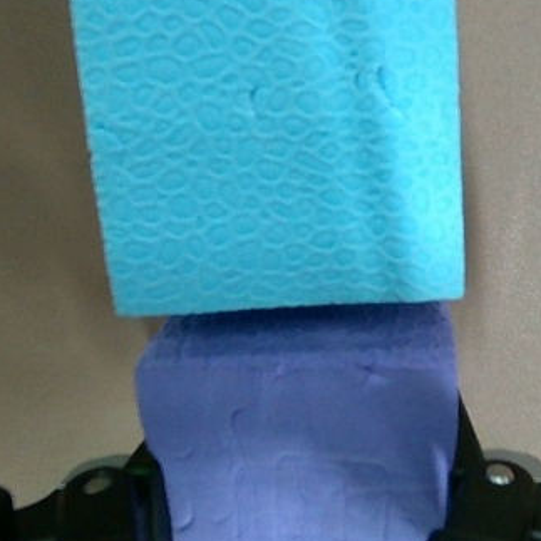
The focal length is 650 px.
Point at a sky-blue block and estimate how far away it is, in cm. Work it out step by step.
Location: (270, 87)
Edges: (88, 136), (457, 116)
Apparent size = √((457 − 88)² + (136 − 116)²) = 370 px
Real size ≈ 5.9 cm
Distance = focal length × real size ÷ apparent size = 650 × 5.9 ÷ 370 = 10.4 cm
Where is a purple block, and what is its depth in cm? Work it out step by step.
Location: (300, 427)
Edges: (151, 447), (454, 439)
Apparent size = √((454 − 151)² + (447 − 439)²) = 303 px
Real size ≈ 5.3 cm
Distance = focal length × real size ÷ apparent size = 650 × 5.3 ÷ 303 = 11.4 cm
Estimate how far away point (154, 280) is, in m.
0.11
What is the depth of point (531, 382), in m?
0.17
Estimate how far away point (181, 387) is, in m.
0.11
